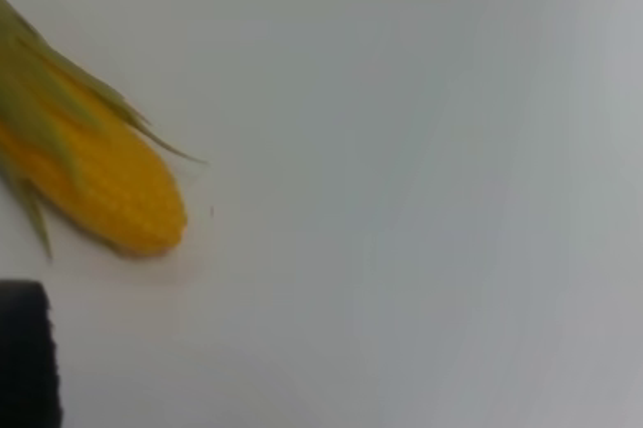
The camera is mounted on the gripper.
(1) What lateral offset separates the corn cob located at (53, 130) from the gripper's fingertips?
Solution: Left: 0.159 metres
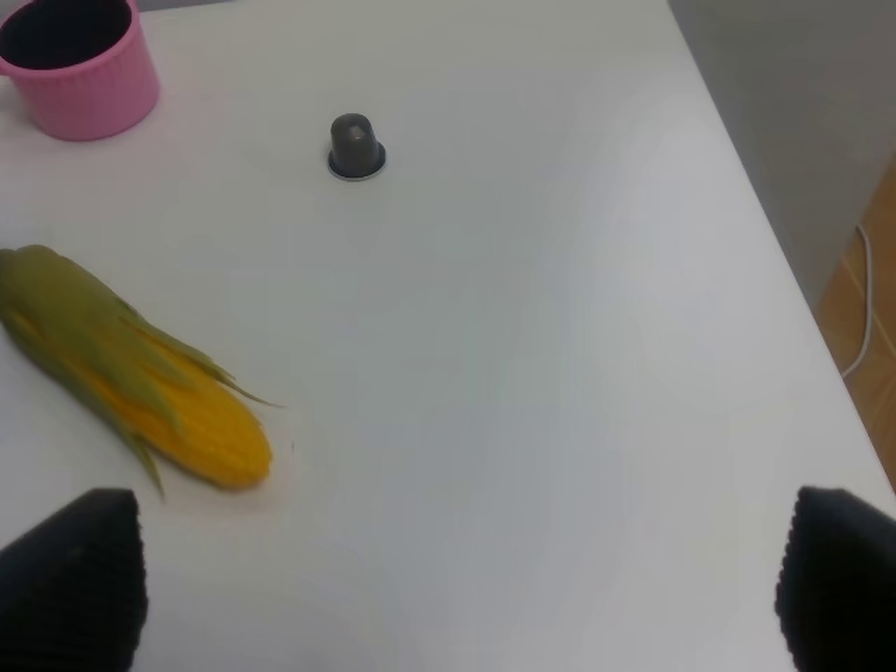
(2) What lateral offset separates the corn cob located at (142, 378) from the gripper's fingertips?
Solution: Left: 0.149 metres
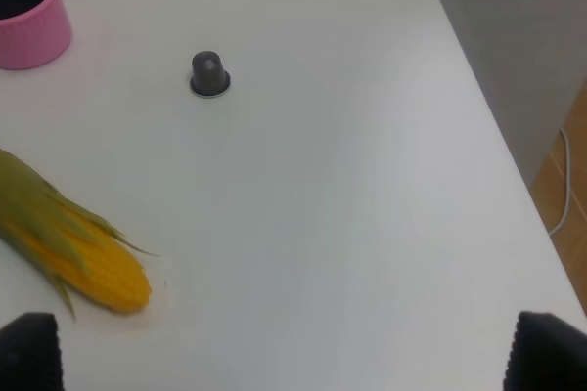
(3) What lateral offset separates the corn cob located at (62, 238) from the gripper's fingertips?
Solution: Left: 0.147 metres
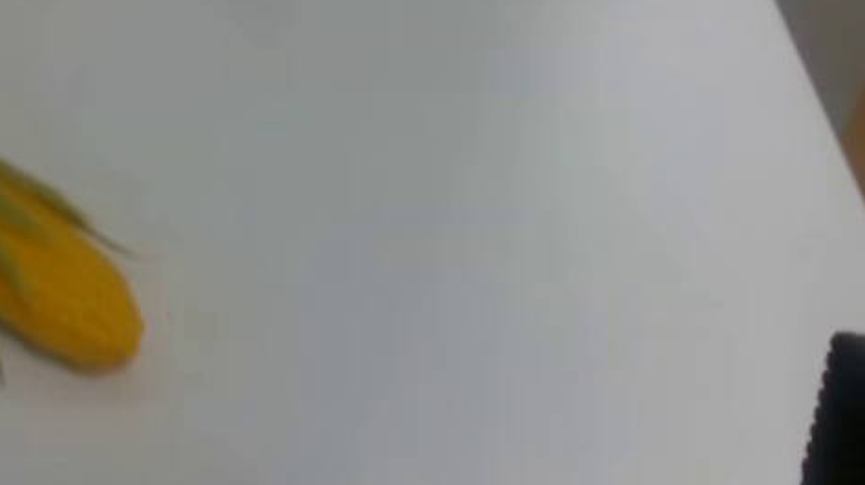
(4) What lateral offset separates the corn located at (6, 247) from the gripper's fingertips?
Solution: Left: 0.138 metres
